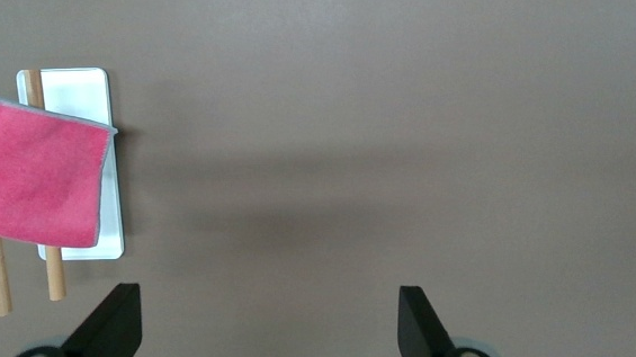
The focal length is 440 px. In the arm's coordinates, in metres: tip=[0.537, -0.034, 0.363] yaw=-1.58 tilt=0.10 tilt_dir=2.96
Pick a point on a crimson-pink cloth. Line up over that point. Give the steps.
Crimson-pink cloth: pixel (19, 168)
Spot straight below the gripper: (296, 123)
Gap right in the image ≈ -0.258 m
Gap up in the image ≈ -0.015 m
Image right, in the arm's axes = (cos(yaw), sin(yaw)) = (cos(-1.58), sin(-1.58)) = (-0.009, -1.000)
Image up, in the arm's axes = (-sin(yaw), cos(yaw)) = (1.000, -0.009)
Move = gap right × image right + gap up × image up = -0.258 × (-0.009, -1.000) + (-0.015) × (1.000, -0.009) = (-0.013, 0.258) m
New position = tip + move = (0.537, -0.034) + (-0.013, 0.258) = (0.524, 0.224) m
Distance to move = √((-0.013)² + 0.258²) = 0.258 m
Lined up to begin with (within 0.02 m)? 0.258 ≥ 0.02, so no
